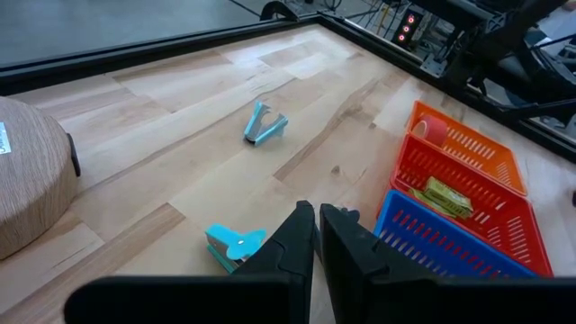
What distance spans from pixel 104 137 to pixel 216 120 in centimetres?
11.9

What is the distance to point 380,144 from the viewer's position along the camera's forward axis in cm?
42.7

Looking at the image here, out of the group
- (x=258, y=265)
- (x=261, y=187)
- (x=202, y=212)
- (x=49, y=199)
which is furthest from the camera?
(x=261, y=187)

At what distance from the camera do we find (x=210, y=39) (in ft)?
1.63

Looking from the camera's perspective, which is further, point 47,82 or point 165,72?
point 165,72

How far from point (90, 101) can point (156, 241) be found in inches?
7.73

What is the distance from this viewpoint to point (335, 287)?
0.08 metres

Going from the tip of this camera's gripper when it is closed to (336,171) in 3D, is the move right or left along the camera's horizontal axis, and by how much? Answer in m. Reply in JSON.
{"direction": "right", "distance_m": 0.045}

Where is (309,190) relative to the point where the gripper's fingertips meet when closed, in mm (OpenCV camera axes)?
(10, 8, 208)

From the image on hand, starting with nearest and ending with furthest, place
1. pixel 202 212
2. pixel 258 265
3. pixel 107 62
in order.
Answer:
pixel 258 265
pixel 202 212
pixel 107 62

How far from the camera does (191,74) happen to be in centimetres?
41.6

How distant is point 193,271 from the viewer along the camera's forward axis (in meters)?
0.23

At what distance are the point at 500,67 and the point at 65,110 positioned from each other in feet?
2.70

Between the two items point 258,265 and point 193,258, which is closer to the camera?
point 258,265

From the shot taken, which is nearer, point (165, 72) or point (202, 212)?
point (202, 212)

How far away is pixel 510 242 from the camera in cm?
31.1

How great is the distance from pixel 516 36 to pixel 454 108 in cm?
16.6

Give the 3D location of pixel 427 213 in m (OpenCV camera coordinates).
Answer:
(0.122, 0.043, 0.259)

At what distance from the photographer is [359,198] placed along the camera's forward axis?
13.02 inches

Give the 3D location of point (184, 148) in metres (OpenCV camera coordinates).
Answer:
(-0.113, -0.018, 0.309)

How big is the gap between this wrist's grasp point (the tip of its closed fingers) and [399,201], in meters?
0.18

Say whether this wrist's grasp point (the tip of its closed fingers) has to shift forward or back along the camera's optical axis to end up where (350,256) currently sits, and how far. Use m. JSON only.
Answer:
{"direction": "back", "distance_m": 0.041}

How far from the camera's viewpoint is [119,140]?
293 mm

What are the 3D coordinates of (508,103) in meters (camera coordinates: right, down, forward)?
(0.540, -0.156, 0.716)

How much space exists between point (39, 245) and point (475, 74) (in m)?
0.80

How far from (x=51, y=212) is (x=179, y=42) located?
32.7 centimetres

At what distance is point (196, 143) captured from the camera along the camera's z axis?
12.60 inches
